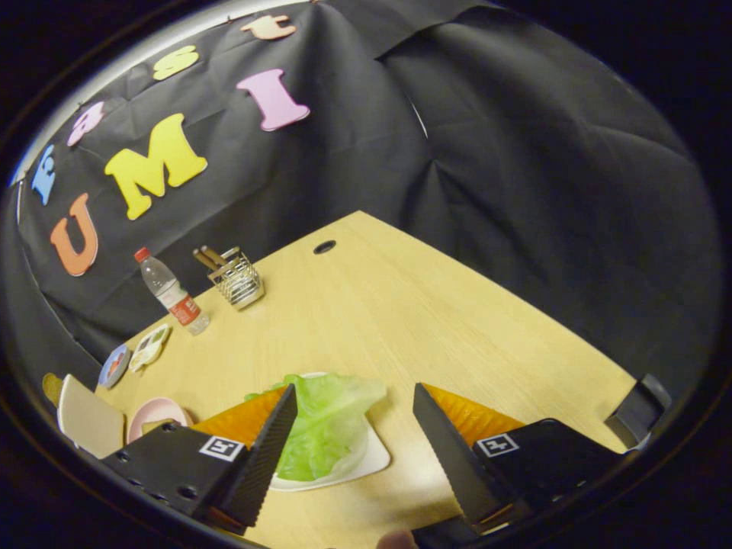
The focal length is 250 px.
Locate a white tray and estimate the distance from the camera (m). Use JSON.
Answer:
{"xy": [376, 459], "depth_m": 0.133}

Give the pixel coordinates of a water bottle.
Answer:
(173, 293)

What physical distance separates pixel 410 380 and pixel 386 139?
852mm

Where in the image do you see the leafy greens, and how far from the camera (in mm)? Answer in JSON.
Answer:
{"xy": [324, 423], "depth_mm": 159}

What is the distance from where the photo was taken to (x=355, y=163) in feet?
2.492

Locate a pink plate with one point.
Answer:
(152, 415)

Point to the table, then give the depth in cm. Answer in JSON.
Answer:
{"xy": [400, 320], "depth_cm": 27.0}

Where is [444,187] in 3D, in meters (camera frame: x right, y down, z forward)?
(0.291, -0.365, 0.819)

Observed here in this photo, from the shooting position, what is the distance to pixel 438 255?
350 millimetres

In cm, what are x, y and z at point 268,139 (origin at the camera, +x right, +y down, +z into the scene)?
(-31.3, -50.0, 63.0)

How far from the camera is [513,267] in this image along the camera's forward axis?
0.720 meters

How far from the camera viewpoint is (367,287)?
346 mm

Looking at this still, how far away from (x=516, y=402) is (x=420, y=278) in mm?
216

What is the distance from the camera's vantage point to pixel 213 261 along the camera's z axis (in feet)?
1.233

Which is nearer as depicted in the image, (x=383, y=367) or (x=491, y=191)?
(x=383, y=367)

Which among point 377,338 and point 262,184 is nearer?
point 377,338

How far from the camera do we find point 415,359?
21.9 centimetres

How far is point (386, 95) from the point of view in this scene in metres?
0.649

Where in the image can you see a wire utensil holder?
[238,278]

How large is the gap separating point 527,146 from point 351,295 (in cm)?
58.3

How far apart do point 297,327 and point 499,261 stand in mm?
740

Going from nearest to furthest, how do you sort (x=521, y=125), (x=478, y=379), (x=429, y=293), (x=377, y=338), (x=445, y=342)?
(x=478, y=379) < (x=445, y=342) < (x=377, y=338) < (x=429, y=293) < (x=521, y=125)

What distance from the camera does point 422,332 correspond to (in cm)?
24.5
